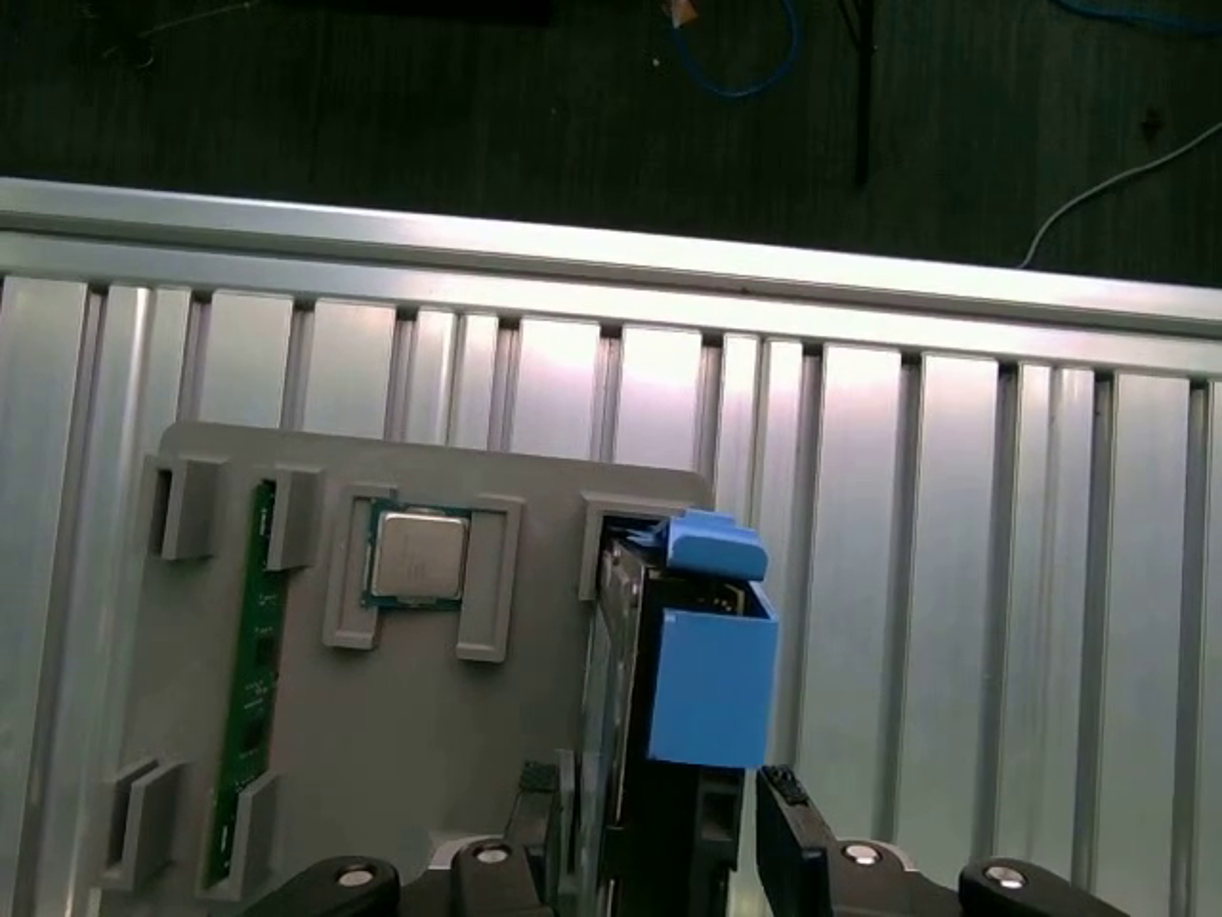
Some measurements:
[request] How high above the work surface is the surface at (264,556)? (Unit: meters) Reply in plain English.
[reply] Its height is 0.026 m.
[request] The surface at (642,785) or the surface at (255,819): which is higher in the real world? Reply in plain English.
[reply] The surface at (642,785) is higher.
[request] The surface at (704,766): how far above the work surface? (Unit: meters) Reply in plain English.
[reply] It's 0.156 m up.
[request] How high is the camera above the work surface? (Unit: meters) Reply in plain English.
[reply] It's 0.289 m up.
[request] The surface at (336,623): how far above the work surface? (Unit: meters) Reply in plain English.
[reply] Its height is 0.016 m.
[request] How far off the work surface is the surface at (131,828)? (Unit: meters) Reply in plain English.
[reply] Its height is 0.029 m.
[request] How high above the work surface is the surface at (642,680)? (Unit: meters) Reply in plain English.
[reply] Its height is 0.152 m.
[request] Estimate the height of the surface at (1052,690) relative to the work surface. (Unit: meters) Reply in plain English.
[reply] Its height is 0.000 m.
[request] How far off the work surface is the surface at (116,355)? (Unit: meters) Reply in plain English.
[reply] It's 0.000 m up.
